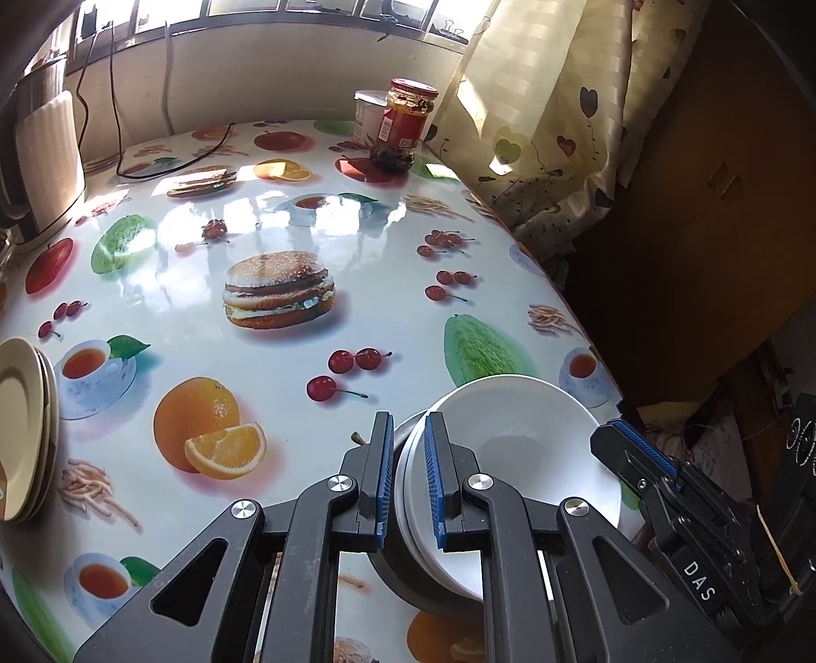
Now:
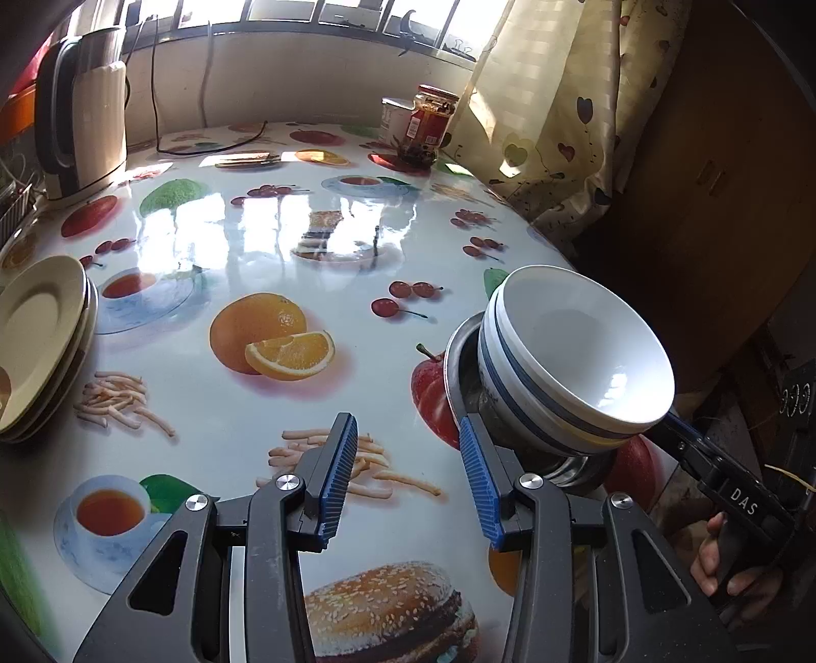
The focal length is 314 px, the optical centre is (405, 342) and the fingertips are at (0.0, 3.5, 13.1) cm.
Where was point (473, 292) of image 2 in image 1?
[427, 356]
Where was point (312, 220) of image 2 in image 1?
[255, 269]
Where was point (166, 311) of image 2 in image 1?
[116, 397]
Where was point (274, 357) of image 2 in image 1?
[210, 454]
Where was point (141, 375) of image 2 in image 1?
[104, 467]
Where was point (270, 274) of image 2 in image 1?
[208, 348]
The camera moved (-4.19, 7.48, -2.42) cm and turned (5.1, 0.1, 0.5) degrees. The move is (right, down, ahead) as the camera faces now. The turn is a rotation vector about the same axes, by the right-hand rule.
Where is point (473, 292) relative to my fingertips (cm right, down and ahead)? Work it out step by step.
Same point in image 1: (427, 356)
Lens distortion: small
Without the rotation = (427, 356) rotated by (-5.1, -0.1, -0.5) degrees = (427, 384)
Parallax in y = 384 - 292 = 92 px
Pixels from centre = 384 - 342 = 42 px
Depth = (focal length * move down - pixels from centre * move ahead) / parallax = (314 * 7.48 - 42 * (-2.42)) / 92 = (2348.72 - (-101.64)) / 92 = 2450.36 / 92 = 26.6 cm
Right of the camera ~ 5.9 cm
Down from the camera ~ -4.3 cm
From the fingertips = (right, down, depth) - fingertips = (5.9, -4.3, 26.6) - (0.0, 3.5, 13.1) = (5.9, -7.8, 13.5) cm
Would the fingertips close on that exact spot? no
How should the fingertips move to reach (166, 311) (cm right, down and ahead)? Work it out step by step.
Same point in image 1: (116, 397)
Lens distortion: too large to triangulate
Estimated depth ~ 16.6 cm
Right of the camera ~ -16.2 cm
Down from the camera ~ -2.1 cm
From the fingertips = (right, down, depth) - fingertips = (-16.2, -2.1, 16.6) - (0.0, 3.5, 13.1) = (-16.2, -5.6, 3.5) cm
Would the fingertips close on that exact spot? no
